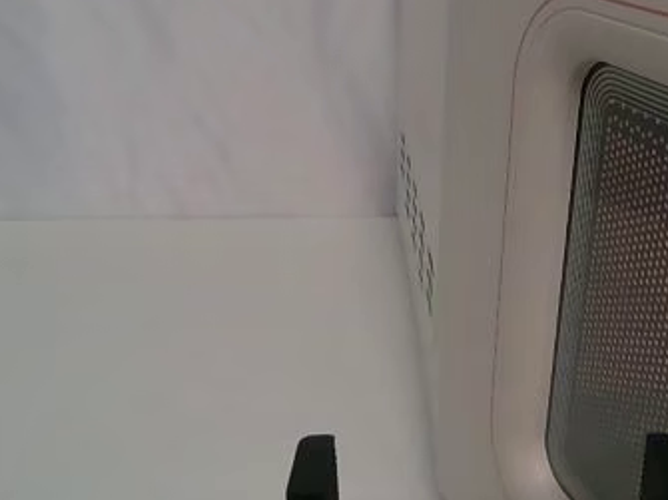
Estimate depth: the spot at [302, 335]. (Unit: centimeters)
46 cm
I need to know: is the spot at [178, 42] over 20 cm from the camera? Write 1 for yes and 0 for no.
1
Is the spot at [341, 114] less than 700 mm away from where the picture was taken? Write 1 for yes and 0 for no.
1
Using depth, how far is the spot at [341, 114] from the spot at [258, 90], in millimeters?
59 mm
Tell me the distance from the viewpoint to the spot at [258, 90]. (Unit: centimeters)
55 cm
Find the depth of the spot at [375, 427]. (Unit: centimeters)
39 cm
